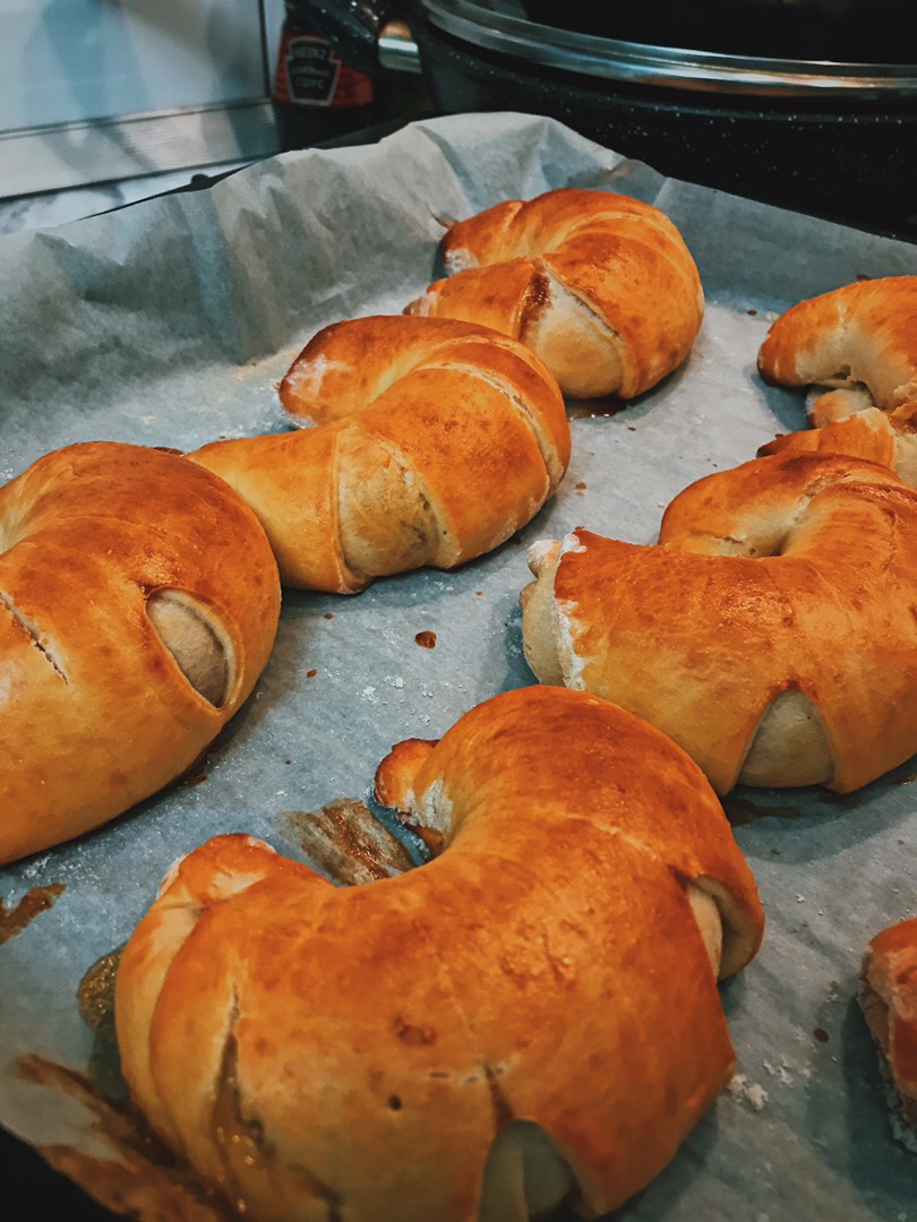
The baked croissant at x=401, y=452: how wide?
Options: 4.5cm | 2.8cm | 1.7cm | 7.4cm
7.4cm

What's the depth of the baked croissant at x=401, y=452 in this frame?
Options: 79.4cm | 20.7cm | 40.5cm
40.5cm

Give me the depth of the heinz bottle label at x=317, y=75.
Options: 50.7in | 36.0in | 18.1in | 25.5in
25.5in

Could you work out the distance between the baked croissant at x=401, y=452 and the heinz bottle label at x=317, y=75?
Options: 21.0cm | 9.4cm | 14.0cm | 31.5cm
31.5cm

